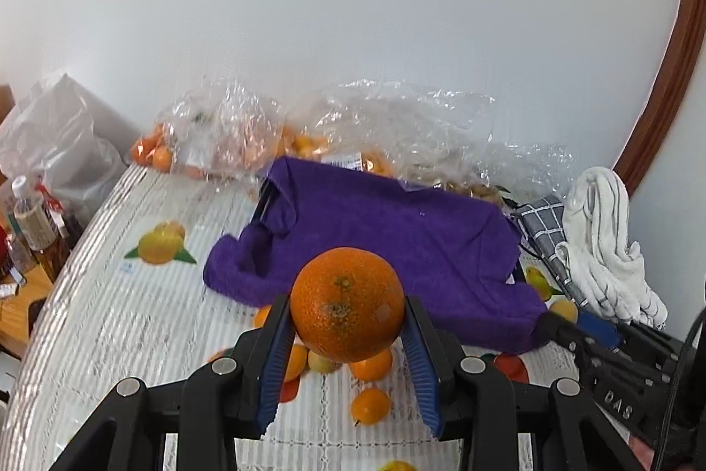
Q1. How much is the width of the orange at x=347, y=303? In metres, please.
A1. Approximately 0.039 m.

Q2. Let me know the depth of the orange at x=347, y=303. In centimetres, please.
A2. I'd say 10.1 cm.

